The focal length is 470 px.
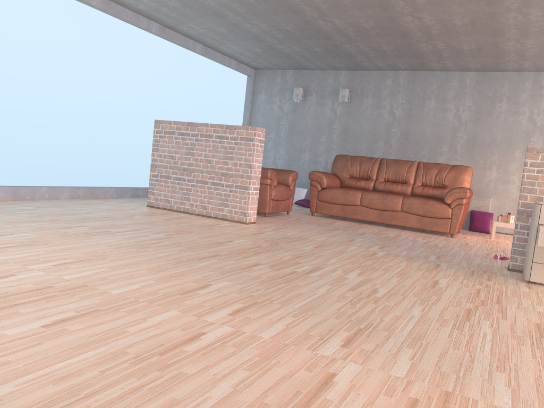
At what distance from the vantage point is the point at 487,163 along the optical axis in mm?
7356

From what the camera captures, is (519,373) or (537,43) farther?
(537,43)

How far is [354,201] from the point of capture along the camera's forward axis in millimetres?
6525

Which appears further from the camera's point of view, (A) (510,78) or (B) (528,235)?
(A) (510,78)

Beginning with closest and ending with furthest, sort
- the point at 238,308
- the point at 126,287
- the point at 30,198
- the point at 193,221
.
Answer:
the point at 238,308, the point at 126,287, the point at 193,221, the point at 30,198

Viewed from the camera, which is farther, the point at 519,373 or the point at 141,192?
the point at 141,192

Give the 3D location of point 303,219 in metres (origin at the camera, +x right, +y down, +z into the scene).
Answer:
(0.41, 0.20, 6.28)

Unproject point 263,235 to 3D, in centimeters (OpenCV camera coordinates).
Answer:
(-8, 30, 449)

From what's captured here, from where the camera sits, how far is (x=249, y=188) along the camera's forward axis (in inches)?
200

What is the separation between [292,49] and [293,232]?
3.61 metres

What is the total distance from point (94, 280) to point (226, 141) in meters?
3.08

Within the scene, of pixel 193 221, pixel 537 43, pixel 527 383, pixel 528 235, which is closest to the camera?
pixel 527 383

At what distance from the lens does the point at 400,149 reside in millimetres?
7955

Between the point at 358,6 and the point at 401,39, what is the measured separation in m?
1.25

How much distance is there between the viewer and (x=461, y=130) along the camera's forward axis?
752 centimetres

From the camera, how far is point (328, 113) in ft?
27.9

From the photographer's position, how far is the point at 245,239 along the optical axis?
13.5 ft

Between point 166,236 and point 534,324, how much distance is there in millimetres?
2657

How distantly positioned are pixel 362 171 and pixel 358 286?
14.9ft

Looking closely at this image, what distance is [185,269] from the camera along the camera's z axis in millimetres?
2800

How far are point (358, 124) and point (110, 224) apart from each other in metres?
5.31

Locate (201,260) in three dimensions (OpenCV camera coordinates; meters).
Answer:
(-0.46, 0.37, 3.08)

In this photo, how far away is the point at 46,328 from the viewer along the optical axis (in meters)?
1.69
